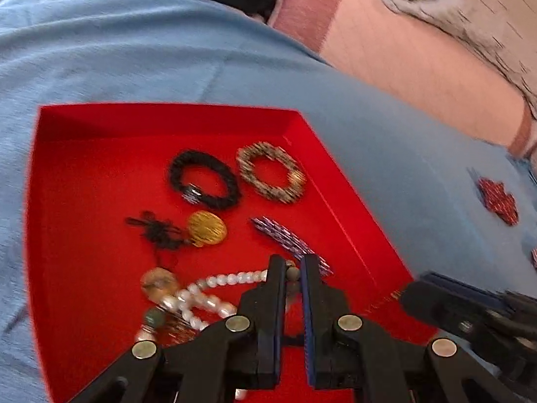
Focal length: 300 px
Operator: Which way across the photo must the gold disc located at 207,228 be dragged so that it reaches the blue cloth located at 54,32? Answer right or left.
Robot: left
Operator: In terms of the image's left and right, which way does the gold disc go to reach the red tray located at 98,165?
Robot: left
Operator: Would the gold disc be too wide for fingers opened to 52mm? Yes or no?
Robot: no
